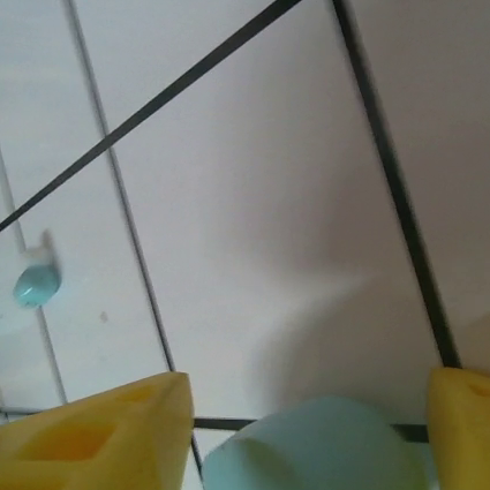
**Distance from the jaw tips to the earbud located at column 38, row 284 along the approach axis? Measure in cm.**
9.2

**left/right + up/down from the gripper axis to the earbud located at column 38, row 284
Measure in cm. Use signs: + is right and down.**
-11.3, 3.5

